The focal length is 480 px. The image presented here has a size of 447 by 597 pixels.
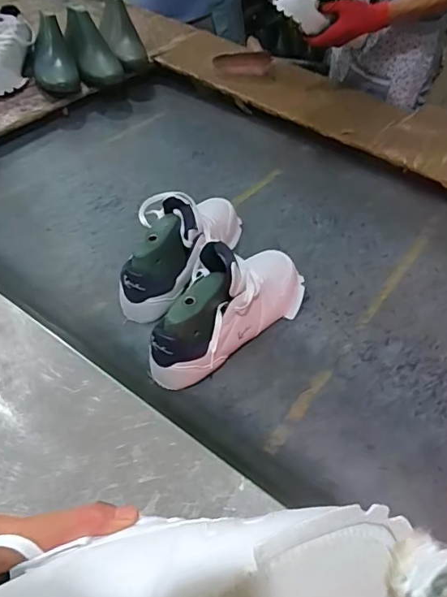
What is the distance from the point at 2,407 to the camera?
554mm

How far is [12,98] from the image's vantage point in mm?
1027

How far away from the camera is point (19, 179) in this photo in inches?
35.27

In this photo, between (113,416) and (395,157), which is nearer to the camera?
(113,416)

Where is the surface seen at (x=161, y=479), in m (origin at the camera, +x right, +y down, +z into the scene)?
(-0.065, 0.192, 0.504)

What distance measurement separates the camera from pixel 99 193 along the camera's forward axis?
90.7 cm

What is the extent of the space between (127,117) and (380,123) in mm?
559

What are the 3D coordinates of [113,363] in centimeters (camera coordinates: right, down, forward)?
(-14.6, 8.7, 63.8)

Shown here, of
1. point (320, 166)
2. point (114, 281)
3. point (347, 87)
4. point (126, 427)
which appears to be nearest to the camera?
point (126, 427)

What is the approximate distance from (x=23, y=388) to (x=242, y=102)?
830 millimetres

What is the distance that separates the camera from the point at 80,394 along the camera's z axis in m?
0.57

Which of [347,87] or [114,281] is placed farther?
[347,87]

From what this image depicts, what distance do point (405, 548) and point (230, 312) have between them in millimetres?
361

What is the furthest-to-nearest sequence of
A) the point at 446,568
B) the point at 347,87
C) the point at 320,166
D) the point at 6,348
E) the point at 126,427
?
1. the point at 347,87
2. the point at 320,166
3. the point at 6,348
4. the point at 126,427
5. the point at 446,568

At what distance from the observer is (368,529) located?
27.9 centimetres

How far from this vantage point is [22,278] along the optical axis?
72.8cm

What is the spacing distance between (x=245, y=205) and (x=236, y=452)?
490 millimetres

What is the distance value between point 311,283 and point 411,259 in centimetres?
20.0

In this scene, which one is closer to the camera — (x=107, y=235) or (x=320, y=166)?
(x=107, y=235)

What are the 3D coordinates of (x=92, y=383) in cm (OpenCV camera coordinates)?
(-15.8, 10.4, 57.7)

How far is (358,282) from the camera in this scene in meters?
0.79

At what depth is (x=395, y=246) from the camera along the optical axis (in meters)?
0.87

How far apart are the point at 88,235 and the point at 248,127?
47.1 cm
